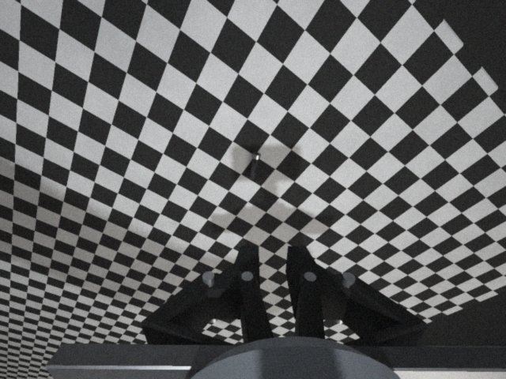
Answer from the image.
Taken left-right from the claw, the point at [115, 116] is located 14.9 centimeters to the left.
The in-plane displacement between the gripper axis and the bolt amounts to 0.8 centimeters to the left and 0.9 centimeters up.
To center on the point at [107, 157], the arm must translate left.
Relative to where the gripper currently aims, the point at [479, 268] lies 32.8 centimeters to the right and 15.7 centimeters down.
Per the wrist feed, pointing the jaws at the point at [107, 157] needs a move up.
